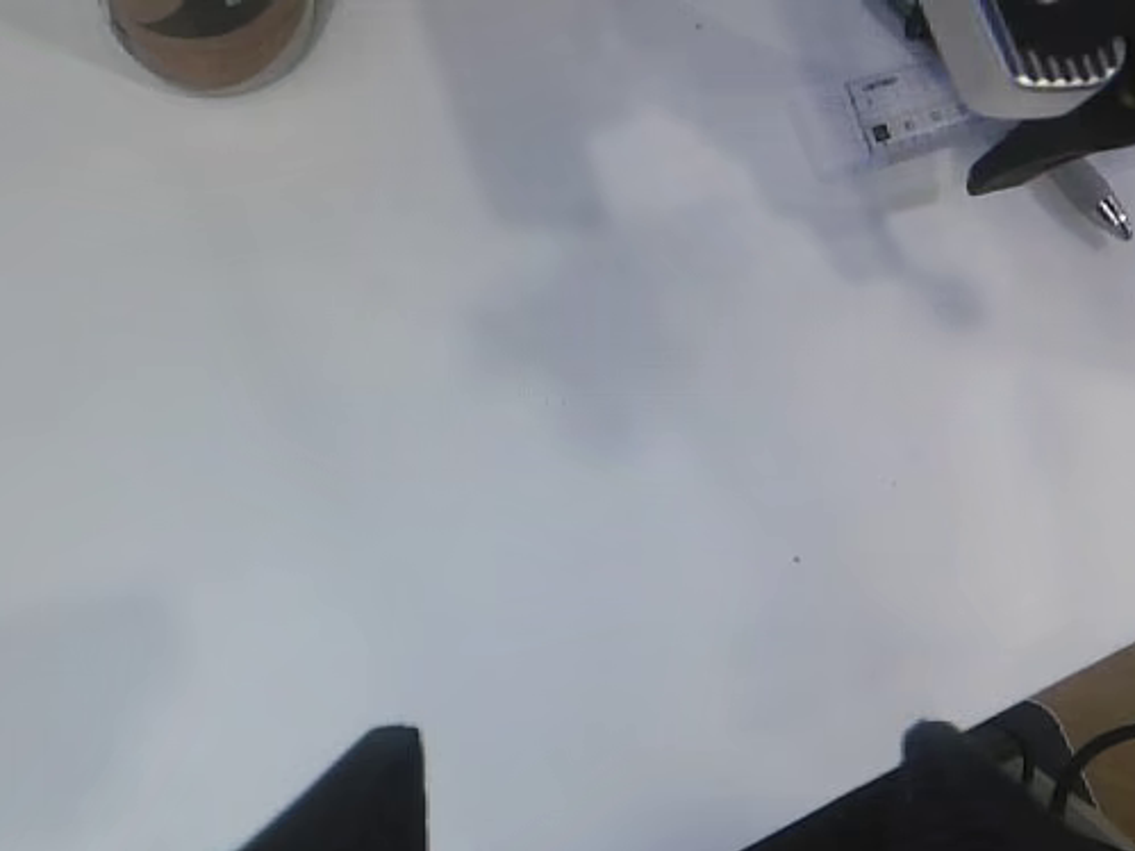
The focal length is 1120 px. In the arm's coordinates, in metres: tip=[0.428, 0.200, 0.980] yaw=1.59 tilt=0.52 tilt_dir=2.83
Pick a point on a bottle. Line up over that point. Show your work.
Bottle: at (214, 46)
Where the gripper would land: (515, 706)
Offset right in the picture ≈ -0.086 m
Offset up in the picture ≈ 0.173 m
Picture right, in the arm's axes = (cos(yaw), sin(yaw)) = (cos(1.59), sin(1.59)) = (-0.019, 1.000)
Picture up, in the arm's axes = (-sin(yaw), cos(yaw)) = (-1.000, -0.019)
Move = offset right × picture right + offset up × picture up = -0.086 × (-0.019, 1.000) + 0.173 × (-1.000, -0.019) = (-0.171, -0.089) m
Target = tip + move = (0.428, 0.200) + (-0.171, -0.089) = (0.257, 0.111) m
Length of the move = √((-0.171)² + (-0.089)²) = 0.193 m
Lined up before moving (within 0.02 m)? 0.193 ≥ 0.02, so no
